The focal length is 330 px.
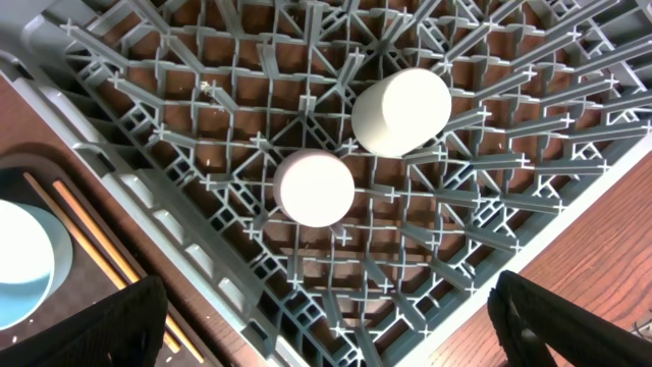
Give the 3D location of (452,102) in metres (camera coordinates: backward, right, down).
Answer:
(-0.355, 0.140, -0.086)

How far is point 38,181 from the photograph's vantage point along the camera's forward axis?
0.336 meters

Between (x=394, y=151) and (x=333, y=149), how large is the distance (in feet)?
0.254

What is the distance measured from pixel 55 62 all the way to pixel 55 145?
0.084 metres

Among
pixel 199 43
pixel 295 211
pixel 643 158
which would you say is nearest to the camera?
pixel 295 211

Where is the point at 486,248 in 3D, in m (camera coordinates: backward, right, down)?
(-0.372, 0.185, 0.075)

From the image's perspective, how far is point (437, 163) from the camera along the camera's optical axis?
0.353 metres

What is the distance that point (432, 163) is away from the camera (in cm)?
35.4

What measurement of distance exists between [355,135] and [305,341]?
225 millimetres

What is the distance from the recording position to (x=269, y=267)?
350 millimetres

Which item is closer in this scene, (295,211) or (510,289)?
(510,289)

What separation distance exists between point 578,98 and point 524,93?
5.8 centimetres

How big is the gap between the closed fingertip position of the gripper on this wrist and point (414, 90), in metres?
0.206

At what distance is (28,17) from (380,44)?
0.316m

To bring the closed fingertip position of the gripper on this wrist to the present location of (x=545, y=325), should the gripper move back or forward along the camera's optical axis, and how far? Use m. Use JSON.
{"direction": "back", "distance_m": 0.022}

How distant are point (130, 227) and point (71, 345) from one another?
1.067 feet

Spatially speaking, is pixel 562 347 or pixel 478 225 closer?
pixel 562 347

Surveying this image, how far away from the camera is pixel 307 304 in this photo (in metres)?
0.348

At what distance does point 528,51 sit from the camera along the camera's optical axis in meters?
0.365

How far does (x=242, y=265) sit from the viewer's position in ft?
1.095

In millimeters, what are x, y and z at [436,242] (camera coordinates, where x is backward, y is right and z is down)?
(-351, 121, 64)

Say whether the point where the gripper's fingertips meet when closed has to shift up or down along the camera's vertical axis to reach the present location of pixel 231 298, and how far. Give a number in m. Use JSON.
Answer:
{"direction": "down", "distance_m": 0.061}

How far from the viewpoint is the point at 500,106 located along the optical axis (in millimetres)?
364

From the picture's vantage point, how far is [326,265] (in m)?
0.357

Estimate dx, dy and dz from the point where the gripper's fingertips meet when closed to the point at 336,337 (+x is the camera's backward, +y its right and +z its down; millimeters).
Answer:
(-268, 15, 137)

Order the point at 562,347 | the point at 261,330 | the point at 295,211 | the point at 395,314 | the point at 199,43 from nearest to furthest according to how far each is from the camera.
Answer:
the point at 562,347
the point at 295,211
the point at 261,330
the point at 199,43
the point at 395,314

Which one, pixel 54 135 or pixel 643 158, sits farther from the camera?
pixel 643 158
